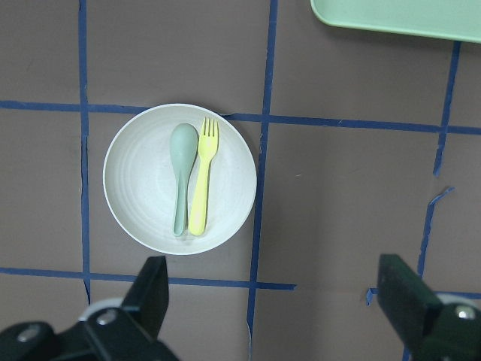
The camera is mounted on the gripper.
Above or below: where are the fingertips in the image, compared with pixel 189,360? above
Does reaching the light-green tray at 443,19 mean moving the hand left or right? right
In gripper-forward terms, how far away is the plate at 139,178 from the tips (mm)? 315 mm
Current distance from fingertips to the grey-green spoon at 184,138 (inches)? 12.8 in
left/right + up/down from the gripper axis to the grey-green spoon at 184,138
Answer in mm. 99 mm to the left, 28 mm up
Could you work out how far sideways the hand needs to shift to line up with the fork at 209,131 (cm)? 6.7 cm to the left
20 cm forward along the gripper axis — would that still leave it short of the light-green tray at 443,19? yes
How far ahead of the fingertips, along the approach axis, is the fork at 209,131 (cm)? 30.8 cm
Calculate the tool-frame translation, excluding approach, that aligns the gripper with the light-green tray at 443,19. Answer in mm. 230 mm to the right, 178 mm up
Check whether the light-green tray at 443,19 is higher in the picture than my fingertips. yes
